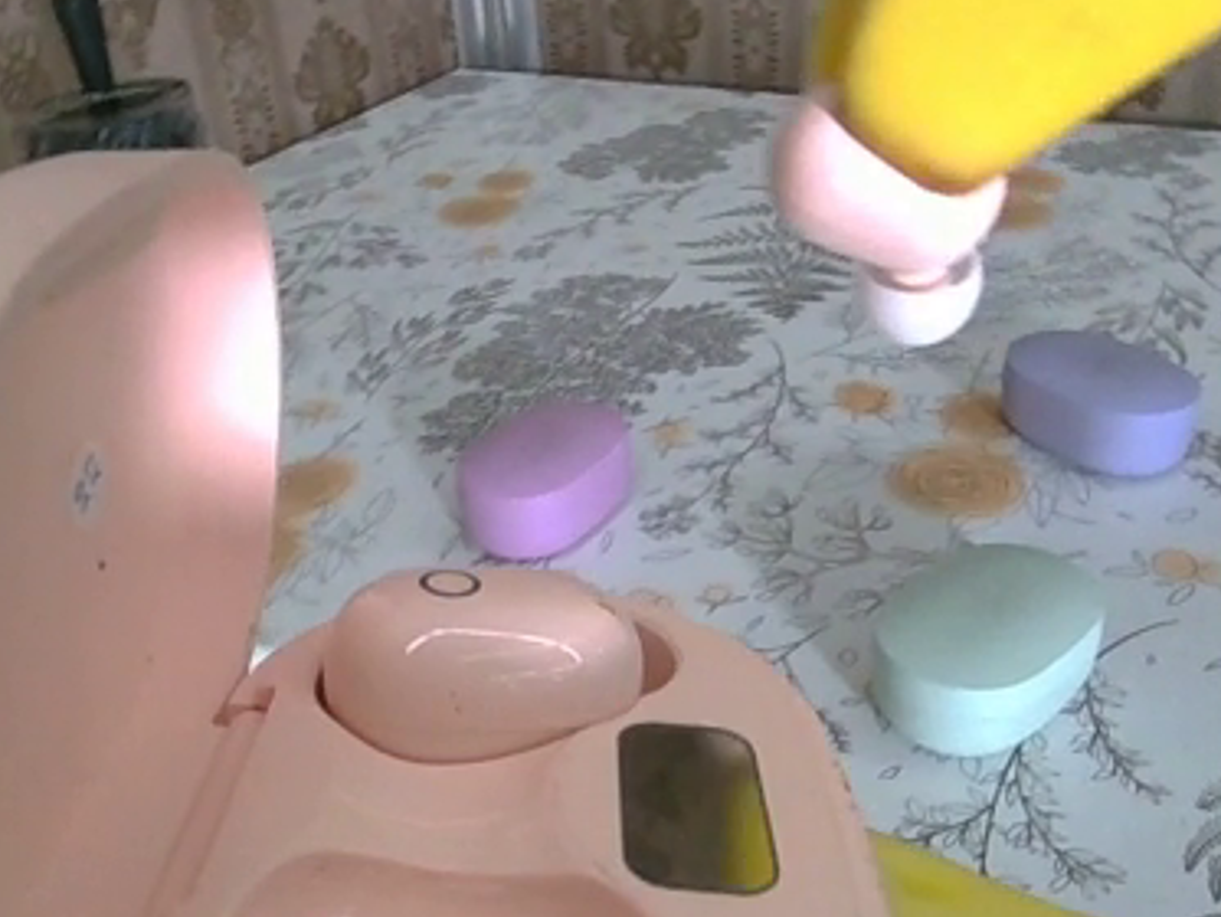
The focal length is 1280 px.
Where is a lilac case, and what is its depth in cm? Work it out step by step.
Position in the image: (545, 479)
Endpoints: (459, 481), (630, 481)
Apparent size = 630 - 459 = 171 px
Actual size ≈ 5.1 cm
Depth = focal length · actual size / apparent size = 1280 · 5.1 / 171 = 38.2 cm
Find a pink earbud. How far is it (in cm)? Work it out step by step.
Position in the image: (453, 666)
Endpoints: (325, 664), (643, 664)
Apparent size = 643 - 325 = 318 px
Actual size ≈ 2.1 cm
Depth = focal length · actual size / apparent size = 1280 · 2.1 / 318 = 8.5 cm
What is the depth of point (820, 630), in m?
0.332
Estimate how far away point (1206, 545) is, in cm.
34.3
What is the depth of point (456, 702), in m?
0.078
